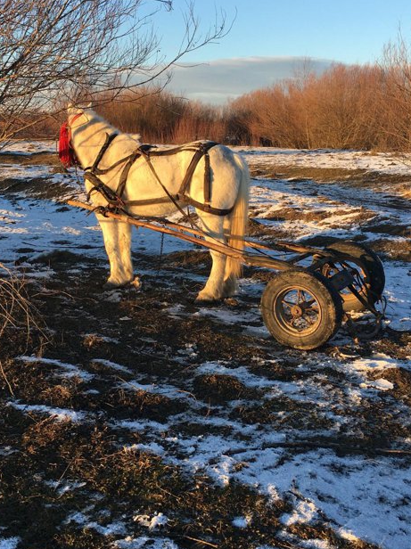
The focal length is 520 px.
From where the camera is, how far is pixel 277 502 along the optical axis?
2.46 meters

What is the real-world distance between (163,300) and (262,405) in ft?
7.79

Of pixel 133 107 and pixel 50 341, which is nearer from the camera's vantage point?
pixel 50 341

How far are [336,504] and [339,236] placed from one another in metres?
6.85

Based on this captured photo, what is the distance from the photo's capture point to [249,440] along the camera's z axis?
9.78 ft

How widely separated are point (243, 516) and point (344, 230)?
749 centimetres

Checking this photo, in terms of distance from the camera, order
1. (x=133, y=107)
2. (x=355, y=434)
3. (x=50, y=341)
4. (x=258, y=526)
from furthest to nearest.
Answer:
(x=133, y=107) → (x=50, y=341) → (x=355, y=434) → (x=258, y=526)

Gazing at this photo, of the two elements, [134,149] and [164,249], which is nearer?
[134,149]

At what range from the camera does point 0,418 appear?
305cm

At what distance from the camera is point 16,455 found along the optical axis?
2.71m

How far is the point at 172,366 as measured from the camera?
13.0 feet

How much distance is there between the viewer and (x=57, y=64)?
16.4 ft

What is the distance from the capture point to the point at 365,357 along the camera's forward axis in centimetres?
423

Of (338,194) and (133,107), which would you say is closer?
(338,194)

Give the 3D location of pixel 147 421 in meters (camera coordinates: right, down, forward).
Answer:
(-0.35, 0.88, 3.13)

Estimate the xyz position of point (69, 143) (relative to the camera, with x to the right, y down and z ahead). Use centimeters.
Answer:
(-151, -146, 574)

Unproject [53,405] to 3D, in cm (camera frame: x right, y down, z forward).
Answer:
(-94, 82, 322)

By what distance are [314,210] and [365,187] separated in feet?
18.7

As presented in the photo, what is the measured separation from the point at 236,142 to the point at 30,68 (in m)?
27.2

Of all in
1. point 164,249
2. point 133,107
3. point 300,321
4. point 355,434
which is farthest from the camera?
point 133,107

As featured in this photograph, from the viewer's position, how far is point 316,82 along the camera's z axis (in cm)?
2997

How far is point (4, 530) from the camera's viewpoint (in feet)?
7.15

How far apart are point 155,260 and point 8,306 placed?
3.03 meters
